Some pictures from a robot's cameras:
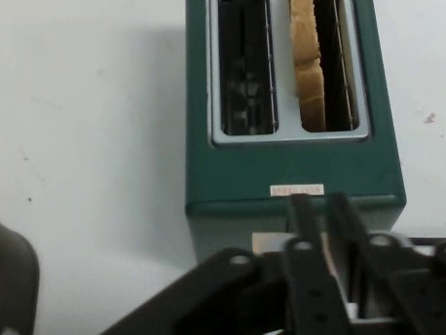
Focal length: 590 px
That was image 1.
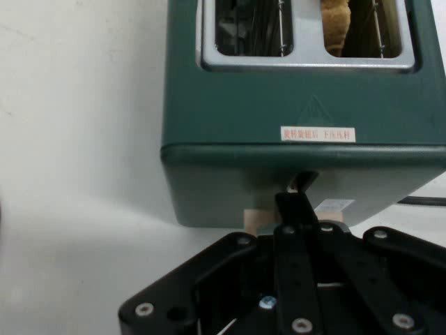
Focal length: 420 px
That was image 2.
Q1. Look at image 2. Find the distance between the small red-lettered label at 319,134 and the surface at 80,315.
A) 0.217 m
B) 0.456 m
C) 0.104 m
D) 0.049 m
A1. A

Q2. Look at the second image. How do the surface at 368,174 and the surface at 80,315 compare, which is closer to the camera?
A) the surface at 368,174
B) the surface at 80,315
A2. A

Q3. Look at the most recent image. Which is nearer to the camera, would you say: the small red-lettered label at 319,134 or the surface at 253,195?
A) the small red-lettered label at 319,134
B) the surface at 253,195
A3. A

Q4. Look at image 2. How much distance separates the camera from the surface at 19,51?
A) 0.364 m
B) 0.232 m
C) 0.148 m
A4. A

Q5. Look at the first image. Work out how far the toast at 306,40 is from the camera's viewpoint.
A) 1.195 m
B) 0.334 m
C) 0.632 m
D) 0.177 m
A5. B

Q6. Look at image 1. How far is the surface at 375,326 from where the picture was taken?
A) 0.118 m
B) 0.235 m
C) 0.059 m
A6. A

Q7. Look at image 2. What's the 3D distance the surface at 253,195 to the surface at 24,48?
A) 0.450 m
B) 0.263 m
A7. B

